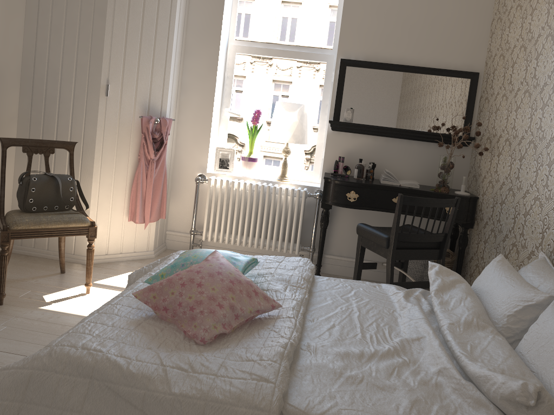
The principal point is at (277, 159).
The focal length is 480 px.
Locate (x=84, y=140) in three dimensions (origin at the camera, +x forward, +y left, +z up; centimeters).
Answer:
(340, 137, 13)

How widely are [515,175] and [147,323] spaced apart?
2.23 metres

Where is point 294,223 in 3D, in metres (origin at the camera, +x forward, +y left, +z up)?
(3.75, -0.14, -0.50)

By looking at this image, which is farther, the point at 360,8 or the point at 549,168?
the point at 360,8

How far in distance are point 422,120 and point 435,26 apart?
2.38ft

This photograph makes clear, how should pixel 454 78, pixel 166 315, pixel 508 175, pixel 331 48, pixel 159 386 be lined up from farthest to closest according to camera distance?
pixel 331 48 → pixel 454 78 → pixel 508 175 → pixel 166 315 → pixel 159 386

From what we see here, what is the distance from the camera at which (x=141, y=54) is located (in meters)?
3.50

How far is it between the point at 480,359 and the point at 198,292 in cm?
91

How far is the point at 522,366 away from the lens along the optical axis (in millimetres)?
1415

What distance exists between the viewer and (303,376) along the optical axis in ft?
4.48

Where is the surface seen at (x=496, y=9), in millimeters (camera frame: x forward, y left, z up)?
(3525, -1624, 1105)

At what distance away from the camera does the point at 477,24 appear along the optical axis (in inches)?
143

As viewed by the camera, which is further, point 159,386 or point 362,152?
point 362,152

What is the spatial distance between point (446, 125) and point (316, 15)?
4.64 ft

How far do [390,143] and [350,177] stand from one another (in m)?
0.43

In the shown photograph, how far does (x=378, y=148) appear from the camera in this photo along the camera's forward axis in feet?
12.4

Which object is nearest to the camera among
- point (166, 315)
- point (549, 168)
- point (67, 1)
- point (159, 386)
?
point (159, 386)

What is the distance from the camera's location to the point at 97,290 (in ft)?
9.86

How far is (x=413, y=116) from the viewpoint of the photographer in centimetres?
373

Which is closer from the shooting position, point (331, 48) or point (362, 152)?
point (362, 152)

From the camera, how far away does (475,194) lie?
3.46 meters

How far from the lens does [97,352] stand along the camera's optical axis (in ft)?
4.32

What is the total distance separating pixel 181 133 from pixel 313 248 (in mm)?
1439
